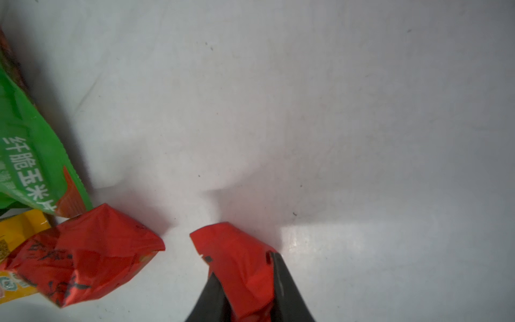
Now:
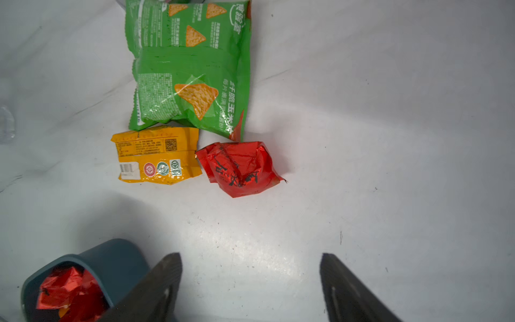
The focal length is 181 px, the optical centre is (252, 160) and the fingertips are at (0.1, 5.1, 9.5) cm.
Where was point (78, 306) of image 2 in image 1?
out of view
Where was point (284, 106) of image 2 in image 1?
[119, 134]
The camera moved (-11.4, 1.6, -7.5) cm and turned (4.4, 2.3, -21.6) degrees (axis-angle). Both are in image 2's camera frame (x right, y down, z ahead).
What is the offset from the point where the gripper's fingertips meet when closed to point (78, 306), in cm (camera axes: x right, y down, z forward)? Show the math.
Match in image 1: out of view, so can't triangulate
Estimated depth ≈ 20.8 cm
Right of the camera ≈ -20.1 cm
Down from the camera ≈ 15.7 cm
From the fingertips = (right, down, depth) - fingertips = (-20.1, 15.7, 20.8) - (0.1, 5.1, 9.5) = (-20.2, 10.6, 11.3) cm
Between the fingers? no
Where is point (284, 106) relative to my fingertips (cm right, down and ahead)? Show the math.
Match in image 1: (119, 134)
Lens distortion: small
With the camera's turn undone = (119, 134) rotated by (-4.4, -2.3, 21.6) degrees = (127, 98)
Parallax in x = 127 - 284 = -157 px
Pixels from centre = 127 - 252 = -125 px
Depth = (focal length · move right - pixels from centre · move ahead) / parallax = (181 · (-11.4) - (-125) · (-7.5)) / (-157) = (-2063.4 - 937.5) / (-157) = -3000.9 / (-157) = 19.1 cm
Right of the camera ≈ 3.4 cm
Down from the camera ≈ -5.4 cm
From the fingertips = (right, down, depth) - fingertips = (3.4, -5.4, 19.1) - (0.1, 5.1, 9.5) = (3.3, -10.5, 9.6) cm
Between the fingers? no
